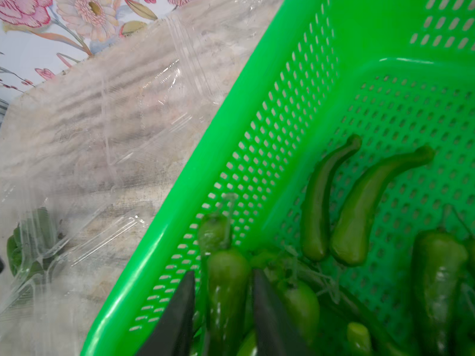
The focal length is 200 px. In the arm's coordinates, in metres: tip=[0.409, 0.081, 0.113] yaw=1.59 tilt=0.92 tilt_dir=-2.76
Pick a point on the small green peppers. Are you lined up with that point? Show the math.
Small green peppers: at (355, 209)
Spot straight below the gripper: (224, 284)
Offset right in the picture ≈ 0.068 m
Offset up in the picture ≈ 0.038 m
Picture right, in the arm's axes = (cos(yaw), sin(yaw)) = (cos(1.59), sin(1.59)) = (-0.019, 1.000)
Picture up, in the arm's axes = (-sin(yaw), cos(yaw)) = (-1.000, -0.019)
Move = offset right · picture right + offset up · picture up = 0.068 · (-0.019, 1.000) + 0.038 · (-1.000, -0.019) = (-0.039, 0.067) m
Goal = tip + move = (0.409, 0.081) + (-0.039, 0.067) = (0.370, 0.148) m
Distance to move = √((-0.039)² + 0.067²) = 0.078 m
Lined up (within 0.02 m)? 0.078 ≥ 0.02, so no
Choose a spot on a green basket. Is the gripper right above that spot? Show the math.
Green basket: at (157, 246)
Spot straight below the gripper: (224, 284)
Offset right in the picture ≈ -0.048 m
Offset up in the picture ≈ 0.016 m
Picture right, in the arm's axes = (cos(yaw), sin(yaw)) = (cos(1.59), sin(1.59)) = (-0.019, 1.000)
Picture up, in the arm's axes = (-sin(yaw), cos(yaw)) = (-1.000, -0.019)
Move = offset right · picture right + offset up · picture up = -0.048 · (-0.019, 1.000) + 0.016 · (-1.000, -0.019) = (-0.015, -0.048) m
Goal = tip + move = (0.409, 0.081) + (-0.015, -0.048) = (0.394, 0.033) m
Distance to move = √((-0.015)² + (-0.048)²) = 0.050 m
Lined up (within 0.02 m)? 0.050 ≥ 0.02, so no
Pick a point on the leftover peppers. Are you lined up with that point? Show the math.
Leftover peppers: at (37, 227)
Spot straight below the gripper: (224, 284)
Offset right in the picture ≈ -0.424 m
Offset up in the picture ≈ 0.051 m
Picture right, in the arm's axes = (cos(yaw), sin(yaw)) = (cos(1.59), sin(1.59)) = (-0.019, 1.000)
Picture up, in the arm's axes = (-sin(yaw), cos(yaw)) = (-1.000, -0.019)
Move = offset right · picture right + offset up · picture up = -0.424 · (-0.019, 1.000) + 0.051 · (-1.000, -0.019) = (-0.043, -0.425) m
Goal = tip + move = (0.409, 0.081) + (-0.043, -0.425) = (0.366, -0.344) m
Distance to move = √((-0.043)² + (-0.425)²) = 0.427 m
Lined up (within 0.02 m)? 0.427 ≥ 0.02, so no
